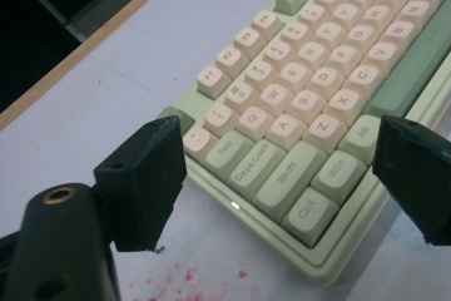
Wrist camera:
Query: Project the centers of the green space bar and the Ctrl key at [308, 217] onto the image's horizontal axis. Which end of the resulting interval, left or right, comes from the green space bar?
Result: Right.
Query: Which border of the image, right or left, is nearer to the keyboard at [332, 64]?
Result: Right.
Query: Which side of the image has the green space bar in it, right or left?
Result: Right.
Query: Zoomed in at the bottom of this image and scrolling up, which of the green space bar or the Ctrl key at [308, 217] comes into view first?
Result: The Ctrl key.
